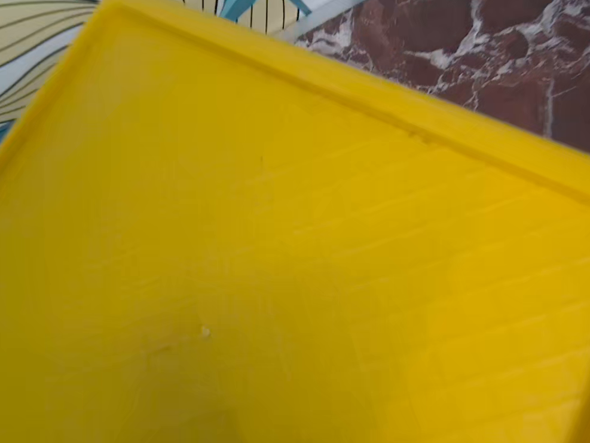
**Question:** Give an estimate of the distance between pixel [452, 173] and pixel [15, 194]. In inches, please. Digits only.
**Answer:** 5.6

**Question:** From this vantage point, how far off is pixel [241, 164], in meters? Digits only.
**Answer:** 0.129

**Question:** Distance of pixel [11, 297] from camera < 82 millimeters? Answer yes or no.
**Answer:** no

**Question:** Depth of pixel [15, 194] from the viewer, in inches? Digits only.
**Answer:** 5.1

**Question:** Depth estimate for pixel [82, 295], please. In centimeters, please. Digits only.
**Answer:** 11.8

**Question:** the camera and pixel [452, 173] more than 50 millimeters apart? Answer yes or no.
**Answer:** yes

